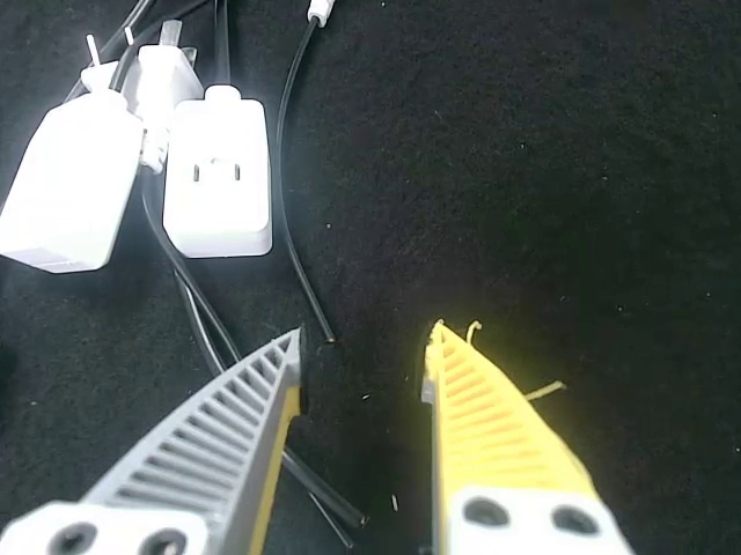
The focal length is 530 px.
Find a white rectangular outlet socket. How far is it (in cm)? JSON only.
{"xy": [219, 172], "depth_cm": 16.0}
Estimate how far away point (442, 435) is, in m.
0.097
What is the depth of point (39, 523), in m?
0.069
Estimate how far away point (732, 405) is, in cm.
16.9
